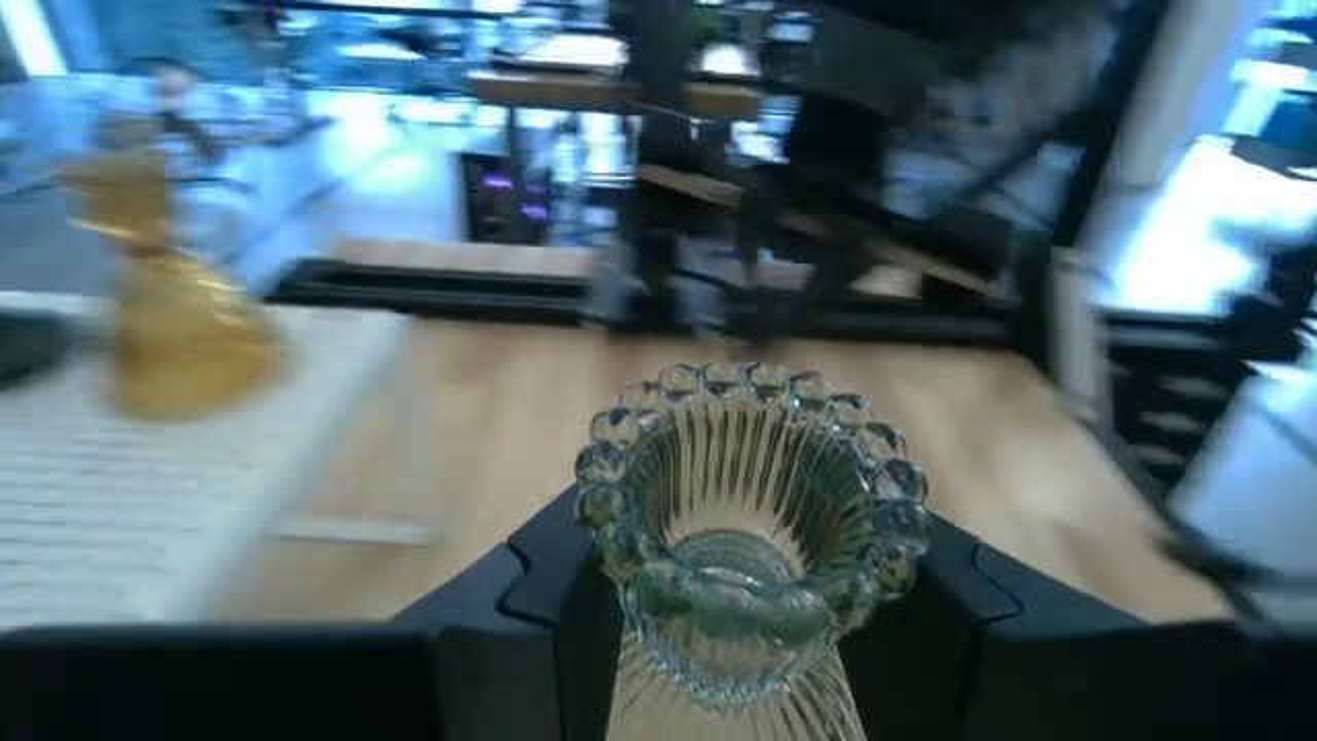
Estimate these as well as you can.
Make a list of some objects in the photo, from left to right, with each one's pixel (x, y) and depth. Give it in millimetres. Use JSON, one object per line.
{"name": "white perforated rack", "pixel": [105, 515], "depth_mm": 223}
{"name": "amber glass vase", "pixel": [743, 519], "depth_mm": 97}

